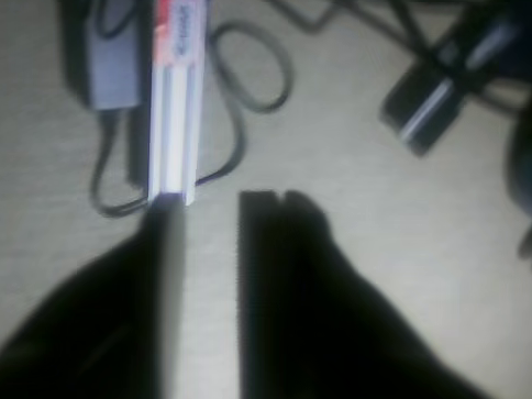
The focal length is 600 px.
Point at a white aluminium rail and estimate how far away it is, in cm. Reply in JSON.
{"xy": [178, 98], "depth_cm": 70.3}
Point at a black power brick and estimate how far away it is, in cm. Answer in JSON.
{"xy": [102, 3], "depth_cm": 62.8}
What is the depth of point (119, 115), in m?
0.72
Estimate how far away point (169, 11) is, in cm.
64.4
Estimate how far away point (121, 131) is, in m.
0.73
